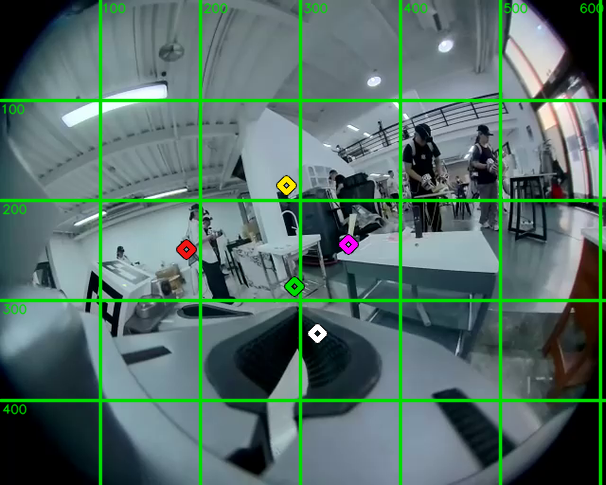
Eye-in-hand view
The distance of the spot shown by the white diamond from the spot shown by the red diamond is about 7.9 ft.
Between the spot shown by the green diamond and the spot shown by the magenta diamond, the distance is 2.5 ft.
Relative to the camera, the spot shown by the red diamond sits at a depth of 5.8 ft.
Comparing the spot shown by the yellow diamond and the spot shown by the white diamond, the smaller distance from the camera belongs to the spot shown by the white diamond.
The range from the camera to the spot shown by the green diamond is 4.2 ft.
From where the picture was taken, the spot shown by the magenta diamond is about 2.3 ft away.
